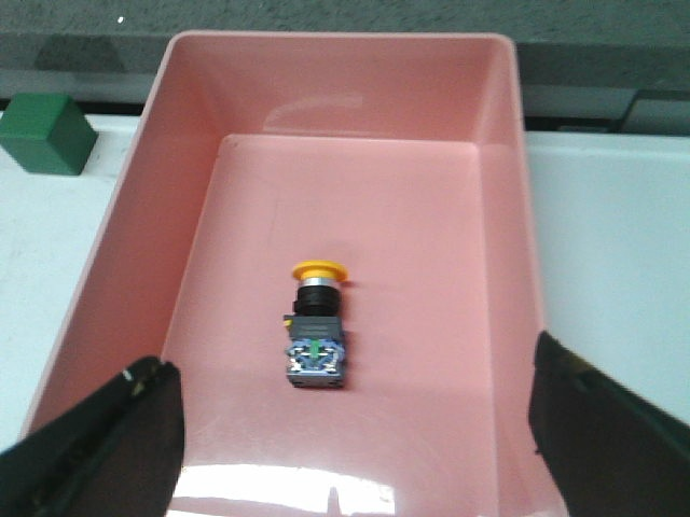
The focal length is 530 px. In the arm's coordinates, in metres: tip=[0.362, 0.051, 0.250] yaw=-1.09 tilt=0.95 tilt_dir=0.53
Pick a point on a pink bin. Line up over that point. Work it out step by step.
Pink bin: at (191, 220)
Going straight down, the gripper lands: below the picture
Error right in the picture ≈ -0.135 m
Error up in the picture ≈ 0.202 m
Picture right, in the arm's axes = (cos(yaw), sin(yaw)) = (cos(-1.09), sin(-1.09)) = (0.462, -0.887)
Picture up, in the arm's axes = (-sin(yaw), cos(yaw)) = (0.887, 0.462)
Move = error right × picture right + error up × picture up = -0.135 × (0.462, -0.887) + 0.202 × (0.887, 0.462) = (0.117, 0.213) m
Goal = tip + move = (0.362, 0.051) + (0.117, 0.213) = (0.479, 0.264) m
Length of the move = √(0.117² + 0.213²) = 0.243 m
Lined up before the move (within 0.02 m)? 0.243 ≥ 0.02, so no
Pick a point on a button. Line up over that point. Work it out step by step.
Button: at (317, 327)
Going straight down, the gripper lands: below the picture
Error right in the picture ≈ -0.035 m
Error up in the picture ≈ 0.103 m
Picture right, in the arm's axes = (cos(yaw), sin(yaw)) = (cos(-1.09), sin(-1.09)) = (0.462, -0.887)
Picture up, in the arm's axes = (-sin(yaw), cos(yaw)) = (0.887, 0.462)
Move = error right × picture right + error up × picture up = -0.035 × (0.462, -0.887) + 0.103 × (0.887, 0.462) = (0.075, 0.079) m
Goal = tip + move = (0.362, 0.051) + (0.075, 0.079) = (0.437, 0.130) m
Length of the move = √(0.075² + 0.079²) = 0.109 m
Lined up before the move (within 0.02 m)? 0.109 ≥ 0.02, so no
